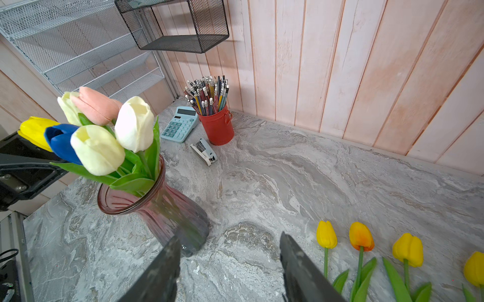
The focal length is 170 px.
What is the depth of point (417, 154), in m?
0.392
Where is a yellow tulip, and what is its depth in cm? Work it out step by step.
Position in the image: (326, 238)
Endpoints: (316, 238), (334, 232)
Size in the image = √((334 − 316)² + (238 − 232)²) = 19 px
Real size ≈ 3.3 cm
Distance = focal length × real size / size in the image = 170 × 3.3 / 19 = 29.5 cm
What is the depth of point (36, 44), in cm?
50.0
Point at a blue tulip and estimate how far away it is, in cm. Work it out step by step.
Position in the image: (58, 136)
Endpoints: (61, 123), (63, 159)
Size in the image = √((63 − 61)² + (159 − 123)²) = 36 px
Real size ≈ 3.7 cm
Distance = focal length × real size / size in the image = 170 × 3.7 / 36 = 17.5 cm
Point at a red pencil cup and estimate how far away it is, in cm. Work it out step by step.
Position in the image: (217, 123)
Endpoints: (205, 132), (231, 122)
Size in the image = √((231 − 205)² + (132 − 122)²) = 28 px
Real size ≈ 8.5 cm
Distance = focal length × real size / size in the image = 170 × 8.5 / 28 = 51.6 cm
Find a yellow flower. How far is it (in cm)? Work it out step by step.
Position in the image: (407, 247)
Endpoints: (405, 258), (416, 237)
Size in the image = √((416 − 405)² + (258 − 237)²) = 24 px
Real size ≈ 3.7 cm
Distance = focal length × real size / size in the image = 170 × 3.7 / 24 = 26.2 cm
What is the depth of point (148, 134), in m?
0.164
